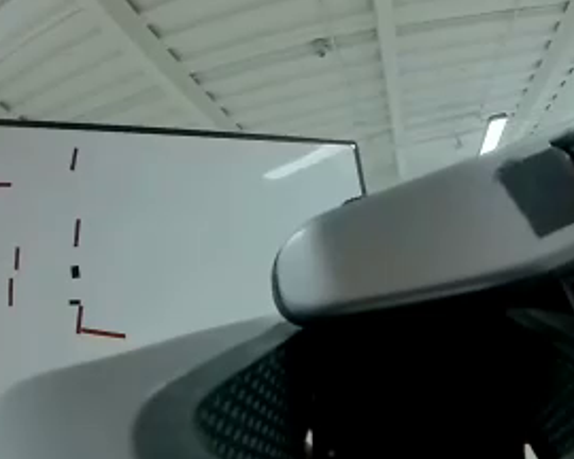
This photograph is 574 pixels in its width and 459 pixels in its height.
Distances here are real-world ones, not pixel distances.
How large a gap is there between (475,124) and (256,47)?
280.8cm

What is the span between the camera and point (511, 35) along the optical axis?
6.199ft

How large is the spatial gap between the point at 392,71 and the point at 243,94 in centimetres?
129.1

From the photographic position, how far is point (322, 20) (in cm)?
191.5

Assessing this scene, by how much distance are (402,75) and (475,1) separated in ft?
3.064

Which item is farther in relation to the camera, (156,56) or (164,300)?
(156,56)

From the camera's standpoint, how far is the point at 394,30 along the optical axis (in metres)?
1.927

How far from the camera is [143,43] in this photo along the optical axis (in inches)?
75.09

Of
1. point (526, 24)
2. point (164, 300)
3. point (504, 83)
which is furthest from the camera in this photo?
point (504, 83)

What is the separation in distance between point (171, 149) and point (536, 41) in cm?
301.0

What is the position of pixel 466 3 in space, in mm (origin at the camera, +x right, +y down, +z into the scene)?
(1165, -1601, 1648)

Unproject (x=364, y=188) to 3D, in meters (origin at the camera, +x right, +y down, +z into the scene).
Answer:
(0.255, -0.136, 1.065)

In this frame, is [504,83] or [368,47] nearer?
[368,47]

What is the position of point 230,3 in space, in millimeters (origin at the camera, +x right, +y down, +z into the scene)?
(-445, -1351, 1777)

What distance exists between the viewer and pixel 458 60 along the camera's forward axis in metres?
2.250

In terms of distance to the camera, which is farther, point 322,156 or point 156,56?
point 156,56

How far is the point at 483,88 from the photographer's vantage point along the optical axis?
2.627 meters

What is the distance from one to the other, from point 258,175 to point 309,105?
2161 mm

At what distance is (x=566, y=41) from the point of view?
1.724 metres

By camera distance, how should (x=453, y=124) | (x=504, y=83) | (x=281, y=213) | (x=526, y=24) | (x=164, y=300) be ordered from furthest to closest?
1. (x=453, y=124)
2. (x=504, y=83)
3. (x=526, y=24)
4. (x=281, y=213)
5. (x=164, y=300)

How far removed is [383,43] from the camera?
2.053 meters

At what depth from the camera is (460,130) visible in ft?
11.414

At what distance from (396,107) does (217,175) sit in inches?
99.58
